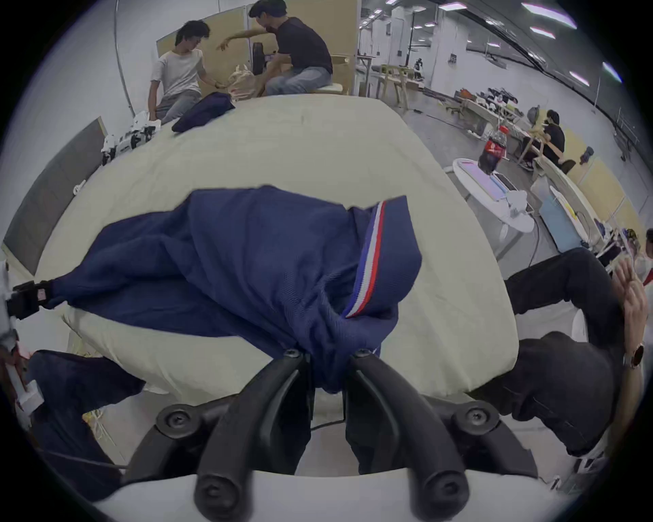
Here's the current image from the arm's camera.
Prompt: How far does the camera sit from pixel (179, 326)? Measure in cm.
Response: 17.3 centimeters

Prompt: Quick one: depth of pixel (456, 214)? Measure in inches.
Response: 11.0 inches

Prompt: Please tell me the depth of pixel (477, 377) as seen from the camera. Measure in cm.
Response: 15.0 centimeters

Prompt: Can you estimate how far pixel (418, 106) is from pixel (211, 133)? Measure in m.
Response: 3.814 meters

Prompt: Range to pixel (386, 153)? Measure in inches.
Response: 14.7 inches

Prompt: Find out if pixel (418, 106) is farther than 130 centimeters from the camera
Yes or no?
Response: yes

